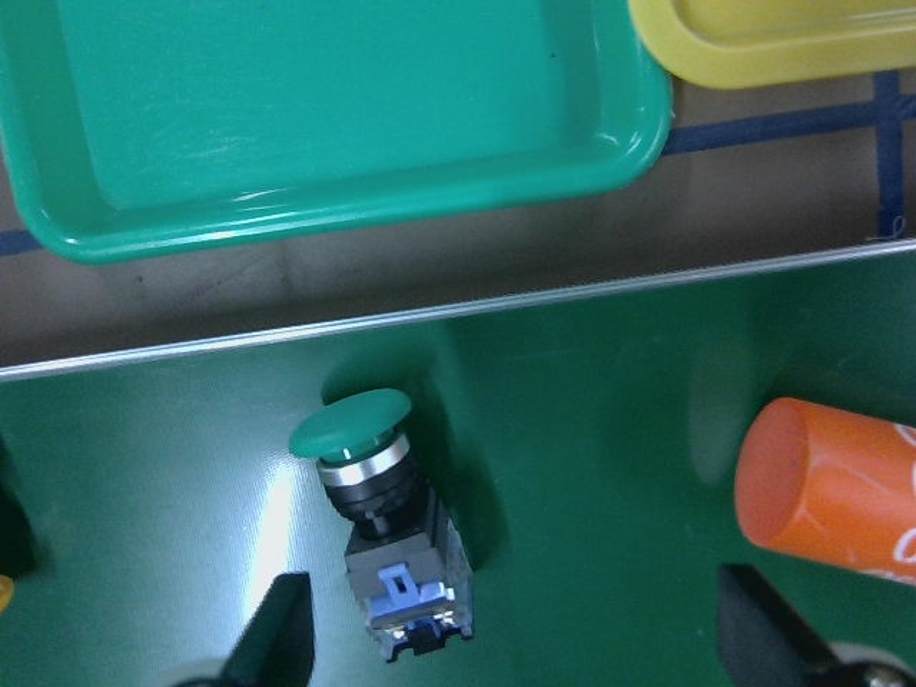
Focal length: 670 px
Q1. Work out where to send the fingers, relative to themselves, to reach the orange cylinder at column 825, row 480. (in mm)
A1. right by 89, up by 17, forward by 27

